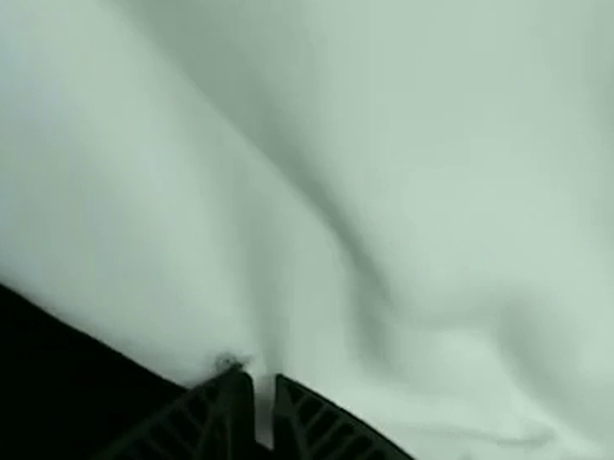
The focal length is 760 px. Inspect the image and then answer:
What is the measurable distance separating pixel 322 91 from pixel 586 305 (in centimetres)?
6.3

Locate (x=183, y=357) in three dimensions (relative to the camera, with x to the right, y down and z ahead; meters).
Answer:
(-0.024, 0.024, 0.144)

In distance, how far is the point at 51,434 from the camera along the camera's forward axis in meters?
0.15

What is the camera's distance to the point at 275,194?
0.444 ft

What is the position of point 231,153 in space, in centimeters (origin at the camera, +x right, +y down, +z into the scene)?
(-1.3, -1.3, 13.2)

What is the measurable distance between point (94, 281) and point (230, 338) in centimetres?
2.7

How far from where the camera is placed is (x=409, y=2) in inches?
5.01

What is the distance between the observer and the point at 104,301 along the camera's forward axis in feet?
0.46

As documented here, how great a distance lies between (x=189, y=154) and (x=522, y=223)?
0.06 m

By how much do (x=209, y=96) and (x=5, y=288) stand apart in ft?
0.17

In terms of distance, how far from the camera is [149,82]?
126 mm

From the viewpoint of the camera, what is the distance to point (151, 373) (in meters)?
0.15

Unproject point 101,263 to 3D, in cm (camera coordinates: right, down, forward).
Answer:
(-3.8, 0.6, 13.7)

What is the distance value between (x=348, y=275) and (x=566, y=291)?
0.130 ft

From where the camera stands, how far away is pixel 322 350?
0.14 meters

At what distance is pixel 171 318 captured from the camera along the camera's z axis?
14.1 cm

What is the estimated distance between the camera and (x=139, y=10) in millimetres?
124
